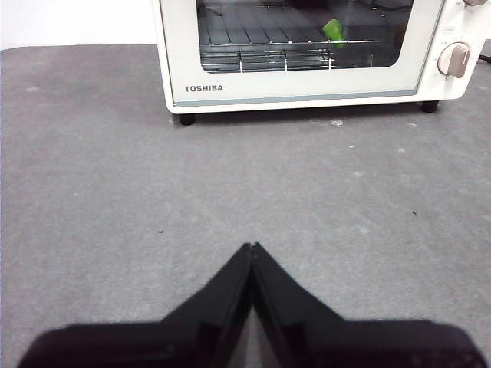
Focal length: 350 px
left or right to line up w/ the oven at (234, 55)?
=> In this image, the oven sits on the gripper's left.
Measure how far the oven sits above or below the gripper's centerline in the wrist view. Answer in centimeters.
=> The gripper's vertical error to the oven, expressed in its own frame, is 7.0 cm up.
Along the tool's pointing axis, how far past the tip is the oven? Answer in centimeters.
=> In the pointing direction, the distance still to close between the jaws and the oven is 28.6 cm.
